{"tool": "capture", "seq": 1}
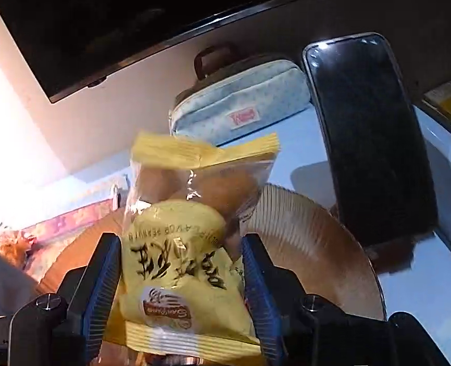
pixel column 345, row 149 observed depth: 0.21 m
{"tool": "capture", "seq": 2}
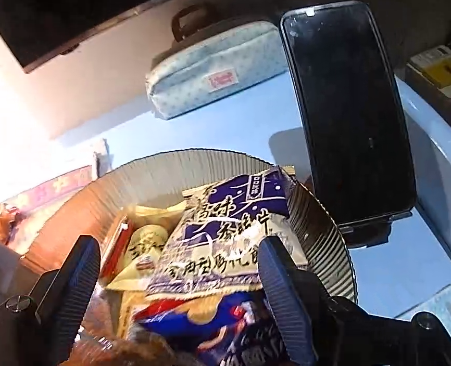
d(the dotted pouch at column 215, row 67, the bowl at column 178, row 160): 0.17 m
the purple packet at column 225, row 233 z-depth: 0.20 m
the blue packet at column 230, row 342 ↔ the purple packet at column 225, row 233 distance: 0.07 m
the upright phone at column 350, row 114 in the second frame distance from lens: 0.21 m
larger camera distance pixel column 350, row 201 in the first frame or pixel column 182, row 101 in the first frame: Pixel column 182, row 101 in the first frame
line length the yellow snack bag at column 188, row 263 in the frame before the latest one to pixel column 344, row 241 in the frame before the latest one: 0.14 m
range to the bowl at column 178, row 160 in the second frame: 0.28 m
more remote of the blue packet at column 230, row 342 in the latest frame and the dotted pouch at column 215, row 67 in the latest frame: The dotted pouch
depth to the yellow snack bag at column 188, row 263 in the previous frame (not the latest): 0.09 m
